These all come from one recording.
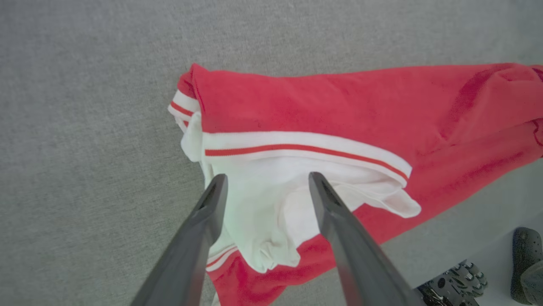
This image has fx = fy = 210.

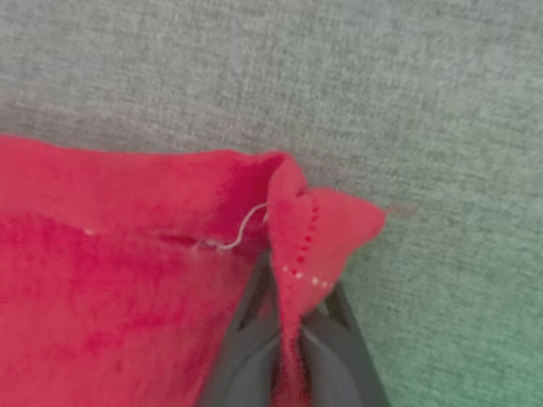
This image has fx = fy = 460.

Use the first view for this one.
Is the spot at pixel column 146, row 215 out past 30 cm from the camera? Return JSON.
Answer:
{"estimate": false}
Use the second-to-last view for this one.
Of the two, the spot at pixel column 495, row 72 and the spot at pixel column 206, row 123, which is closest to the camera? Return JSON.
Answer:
{"estimate": "spot at pixel column 206, row 123"}
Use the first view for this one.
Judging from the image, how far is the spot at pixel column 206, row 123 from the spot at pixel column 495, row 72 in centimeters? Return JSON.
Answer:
{"estimate_cm": 27.7}
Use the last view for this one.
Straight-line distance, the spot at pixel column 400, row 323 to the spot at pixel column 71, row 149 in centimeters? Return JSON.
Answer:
{"estimate_cm": 7.8}
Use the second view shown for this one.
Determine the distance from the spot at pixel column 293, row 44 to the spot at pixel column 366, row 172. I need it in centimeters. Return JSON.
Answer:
{"estimate_cm": 3.2}
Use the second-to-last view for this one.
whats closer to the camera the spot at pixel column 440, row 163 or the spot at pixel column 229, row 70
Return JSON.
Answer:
{"estimate": "spot at pixel column 229, row 70"}
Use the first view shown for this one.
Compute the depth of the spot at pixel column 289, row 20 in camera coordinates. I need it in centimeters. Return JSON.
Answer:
{"estimate_cm": 17.4}
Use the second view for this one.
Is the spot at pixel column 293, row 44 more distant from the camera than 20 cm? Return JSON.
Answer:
{"estimate": false}
